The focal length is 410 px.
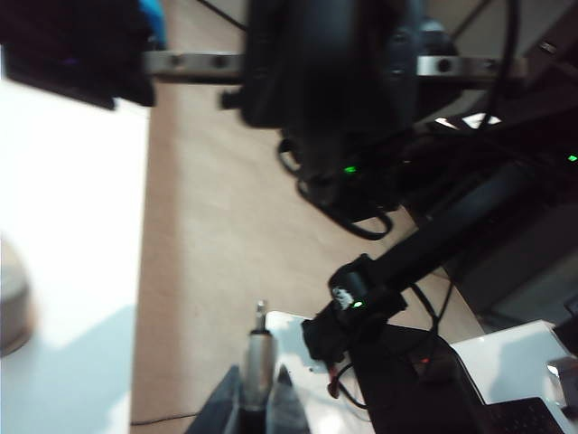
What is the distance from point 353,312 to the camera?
1.572 ft

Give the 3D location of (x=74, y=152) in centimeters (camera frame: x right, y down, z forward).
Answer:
(-29.5, -8.7, 54.8)

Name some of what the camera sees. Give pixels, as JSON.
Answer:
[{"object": "charging cable", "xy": [259, 357]}]

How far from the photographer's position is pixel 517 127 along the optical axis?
35.2cm

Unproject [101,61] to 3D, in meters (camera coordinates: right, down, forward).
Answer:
(-0.329, -0.265, 0.695)

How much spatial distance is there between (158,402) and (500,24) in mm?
3884

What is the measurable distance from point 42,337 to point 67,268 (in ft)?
0.269

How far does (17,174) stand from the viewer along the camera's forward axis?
18.27 inches

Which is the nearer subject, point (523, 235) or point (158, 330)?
point (158, 330)

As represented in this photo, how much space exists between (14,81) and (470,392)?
857mm

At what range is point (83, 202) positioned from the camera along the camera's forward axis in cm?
49.5

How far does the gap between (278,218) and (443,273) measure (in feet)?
6.035

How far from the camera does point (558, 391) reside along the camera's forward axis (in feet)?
2.391

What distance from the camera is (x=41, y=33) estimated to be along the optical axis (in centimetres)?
64.8

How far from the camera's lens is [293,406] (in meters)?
0.082

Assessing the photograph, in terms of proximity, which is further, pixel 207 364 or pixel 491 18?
pixel 491 18

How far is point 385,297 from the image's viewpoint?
0.467m

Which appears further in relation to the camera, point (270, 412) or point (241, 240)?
point (241, 240)
